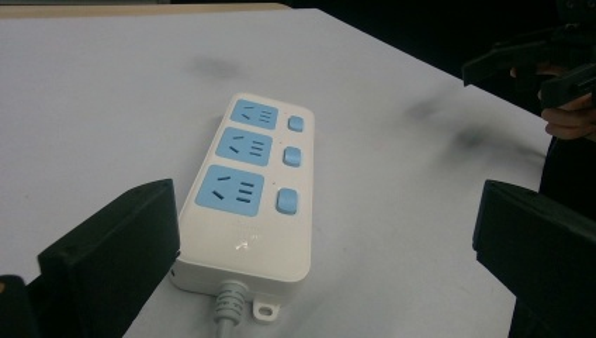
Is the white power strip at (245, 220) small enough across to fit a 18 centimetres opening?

yes

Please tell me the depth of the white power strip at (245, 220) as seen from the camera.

16.5 centimetres or so.

